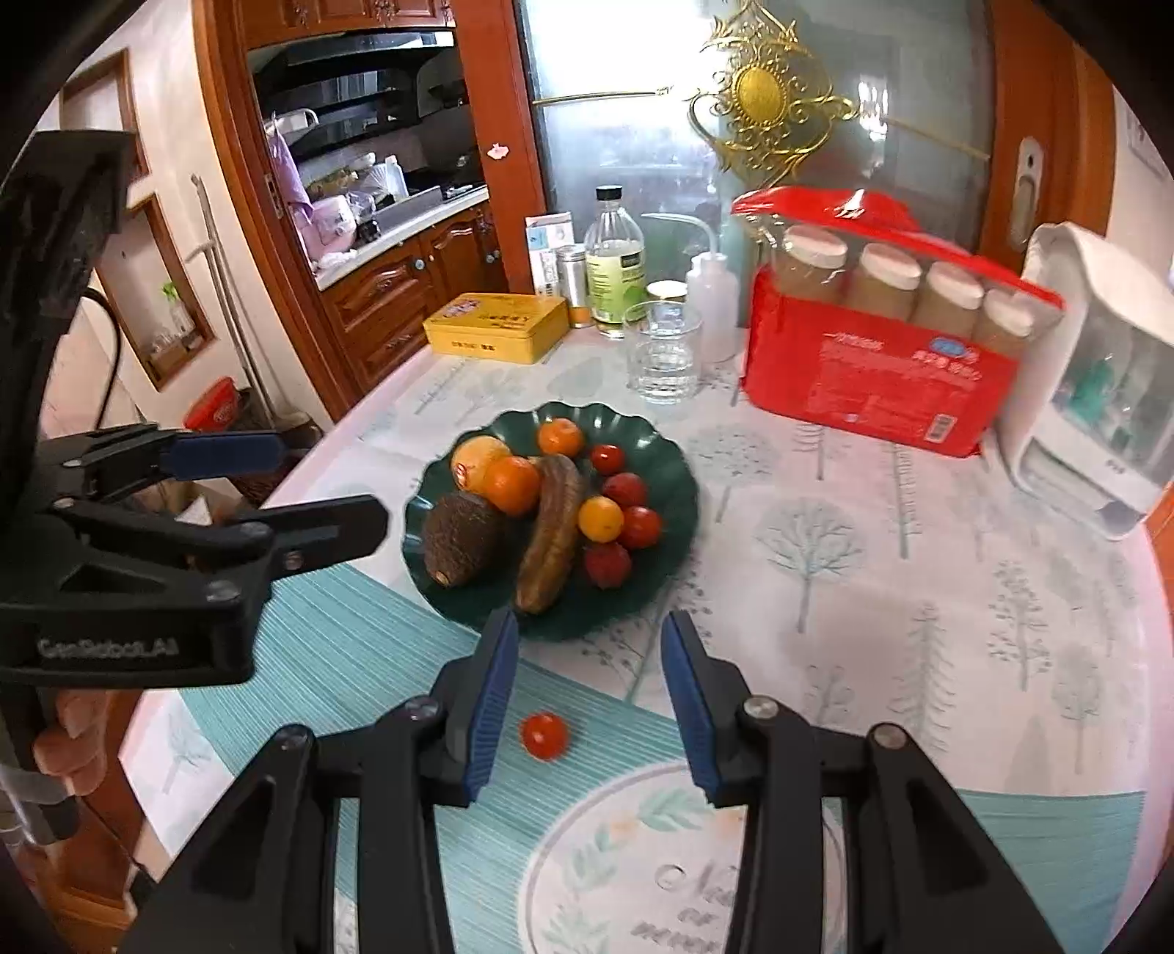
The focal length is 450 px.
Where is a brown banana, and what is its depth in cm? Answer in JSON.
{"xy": [548, 558], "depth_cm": 30.6}
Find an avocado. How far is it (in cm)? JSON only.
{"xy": [462, 528], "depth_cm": 30.5}
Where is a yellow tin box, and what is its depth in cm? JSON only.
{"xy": [515, 329], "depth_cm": 50.7}
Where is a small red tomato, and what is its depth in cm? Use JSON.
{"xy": [544, 733], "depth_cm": 24.3}
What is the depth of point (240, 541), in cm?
7.6
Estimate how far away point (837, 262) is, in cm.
28.0
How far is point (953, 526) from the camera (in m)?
0.32
